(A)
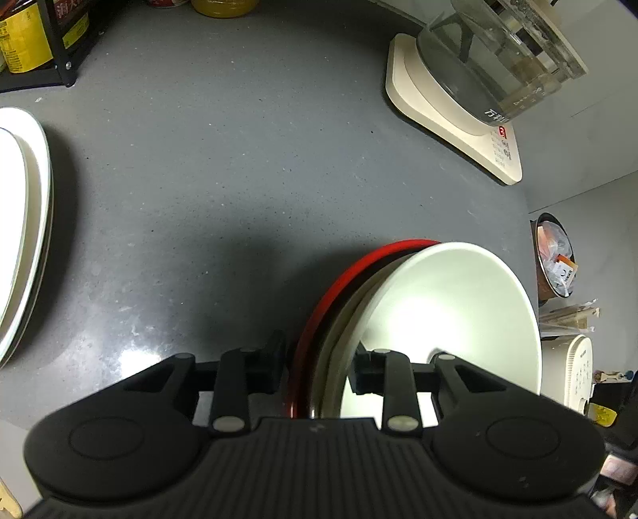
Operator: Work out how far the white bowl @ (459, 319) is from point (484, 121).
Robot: The direct distance between the white bowl @ (459, 319) and point (484, 121) works out to 212 millimeters.
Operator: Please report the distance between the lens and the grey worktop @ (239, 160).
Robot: The grey worktop @ (239, 160) lies at roughly 207 millimeters from the camera.
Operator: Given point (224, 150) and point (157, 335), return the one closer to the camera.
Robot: Weighing point (224, 150) against point (157, 335) for camera distance, the nearer is point (157, 335).
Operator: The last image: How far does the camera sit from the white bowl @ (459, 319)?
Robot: The camera is separated from the white bowl @ (459, 319) by 186 millimeters.
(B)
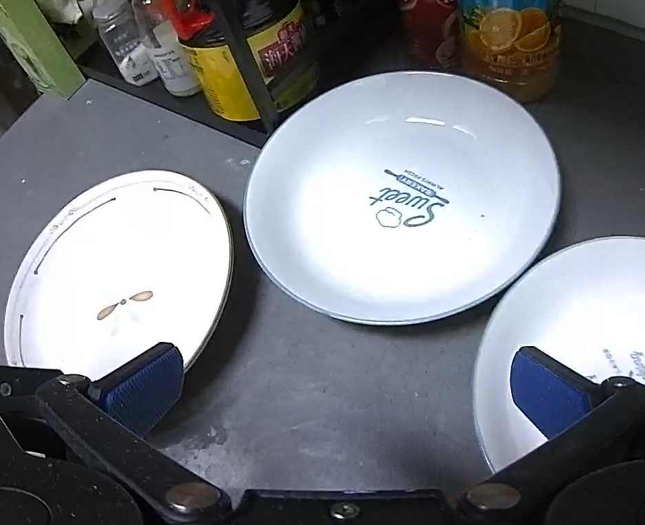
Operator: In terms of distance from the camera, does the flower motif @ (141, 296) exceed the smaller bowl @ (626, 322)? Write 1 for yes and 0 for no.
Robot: 1
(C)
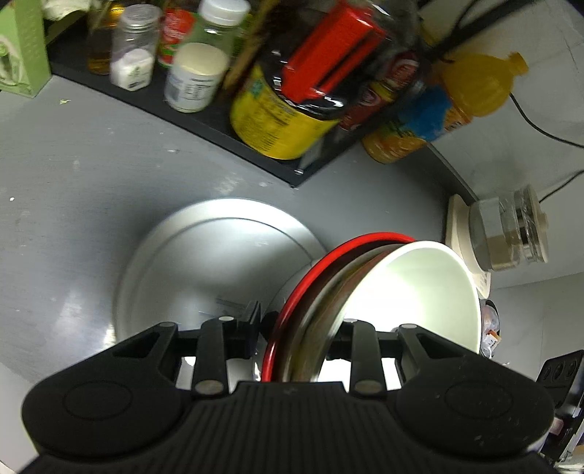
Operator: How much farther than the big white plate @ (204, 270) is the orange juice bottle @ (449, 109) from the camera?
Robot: In this image, the orange juice bottle @ (449, 109) is behind the big white plate @ (204, 270) by roughly 41 millimeters.
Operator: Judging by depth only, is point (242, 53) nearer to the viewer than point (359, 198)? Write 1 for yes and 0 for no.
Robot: 1
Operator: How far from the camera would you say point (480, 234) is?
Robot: Point (480, 234) lies at roughly 397 millimeters from the camera.
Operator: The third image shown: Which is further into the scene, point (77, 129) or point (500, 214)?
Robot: Seen from the camera, of point (77, 129) and point (500, 214) the further one is point (500, 214).
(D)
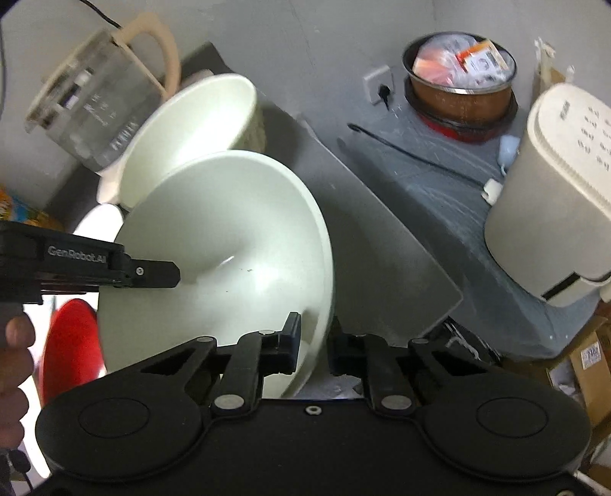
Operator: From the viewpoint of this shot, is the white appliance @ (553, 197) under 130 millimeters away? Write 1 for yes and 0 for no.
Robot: 0
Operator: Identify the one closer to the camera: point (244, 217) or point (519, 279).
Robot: Comparing how far point (244, 217) and point (519, 279) are from the camera, the nearer is point (244, 217).
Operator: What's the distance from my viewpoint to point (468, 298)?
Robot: From the look of it, point (468, 298) is 416 millimeters from the camera.
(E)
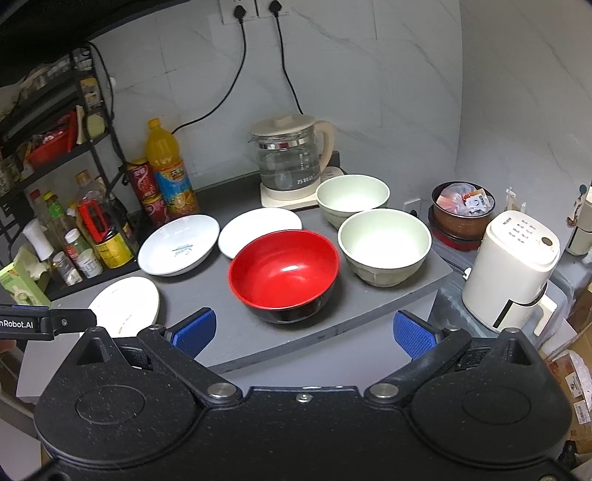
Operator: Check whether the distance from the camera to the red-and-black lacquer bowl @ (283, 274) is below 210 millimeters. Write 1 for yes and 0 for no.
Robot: 0
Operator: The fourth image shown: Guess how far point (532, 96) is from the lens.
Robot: From where the picture was taken, point (532, 96) is about 359 millimeters away.
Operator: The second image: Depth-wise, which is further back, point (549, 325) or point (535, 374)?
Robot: Checking point (549, 325) against point (535, 374), the farther from the camera turns out to be point (549, 325).
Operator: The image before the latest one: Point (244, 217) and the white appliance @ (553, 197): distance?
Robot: The real-world distance between point (244, 217) and the white appliance @ (553, 197) is approximately 272 millimeters.
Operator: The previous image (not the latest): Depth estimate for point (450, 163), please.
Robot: In camera coordinates, point (450, 163) has a depth of 451 millimeters.
